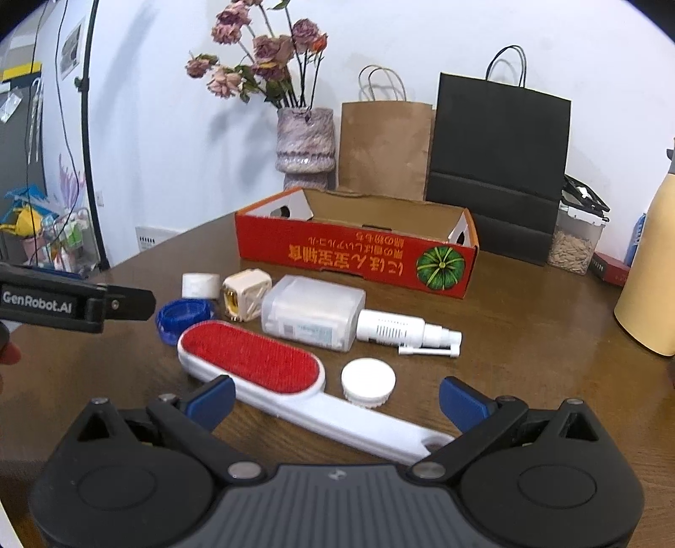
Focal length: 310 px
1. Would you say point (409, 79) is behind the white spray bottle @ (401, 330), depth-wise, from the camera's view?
Yes
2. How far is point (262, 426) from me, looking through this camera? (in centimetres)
The depth is 20.4 cm.
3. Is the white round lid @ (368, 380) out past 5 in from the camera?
Yes
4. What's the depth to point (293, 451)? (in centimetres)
18.7 cm from the camera.
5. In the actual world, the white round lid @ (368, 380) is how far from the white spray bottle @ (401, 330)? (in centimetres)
They're about 6.5 cm apart.
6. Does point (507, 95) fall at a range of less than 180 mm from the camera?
No
